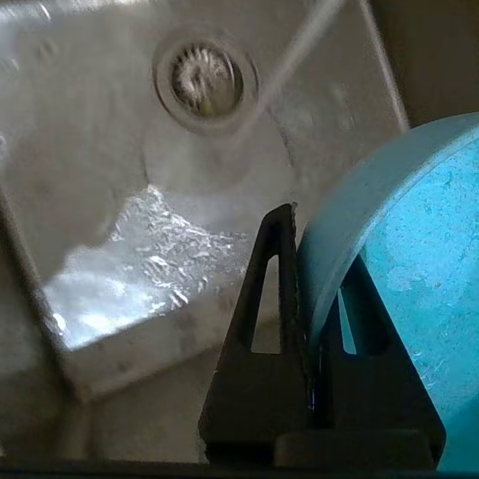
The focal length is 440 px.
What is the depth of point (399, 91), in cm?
52.9
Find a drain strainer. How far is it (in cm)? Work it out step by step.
Pixel: (203, 70)
Opposite edges: (155, 83), (256, 80)
Size in pixels = √((256 - 155)² + (83 - 80)²) = 101 px
Real size ≈ 11.1 cm
Depth = focal length · real size / size in pixels = 440 · 11.1 / 101 = 48.4 cm
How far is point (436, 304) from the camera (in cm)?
15.9
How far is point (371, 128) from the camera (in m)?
0.539
